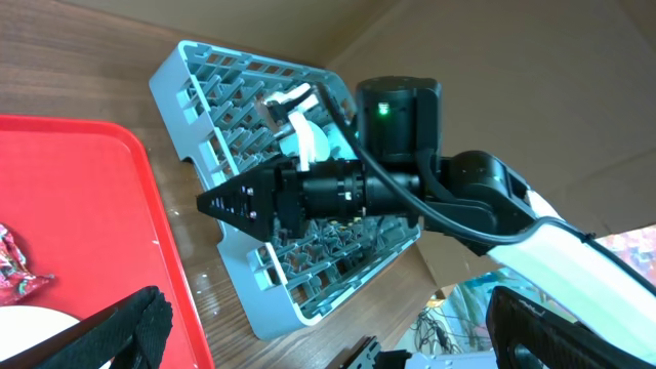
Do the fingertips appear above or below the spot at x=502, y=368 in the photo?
above
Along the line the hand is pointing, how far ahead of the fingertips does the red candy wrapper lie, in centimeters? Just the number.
17.7
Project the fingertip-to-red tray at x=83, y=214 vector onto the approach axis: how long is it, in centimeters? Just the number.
27.8
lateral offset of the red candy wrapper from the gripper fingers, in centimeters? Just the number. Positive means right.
-30.3
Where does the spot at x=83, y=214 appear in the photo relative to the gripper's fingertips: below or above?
above
